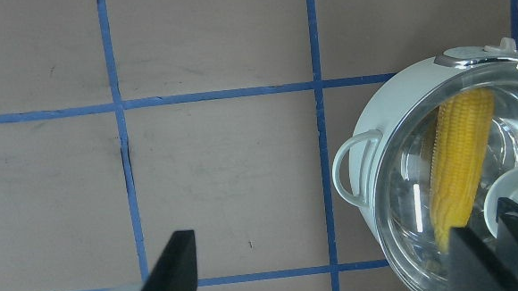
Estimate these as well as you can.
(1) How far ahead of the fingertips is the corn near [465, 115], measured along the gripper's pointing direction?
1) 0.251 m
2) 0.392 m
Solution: 1
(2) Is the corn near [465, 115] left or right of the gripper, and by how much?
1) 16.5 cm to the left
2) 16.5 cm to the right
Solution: 2
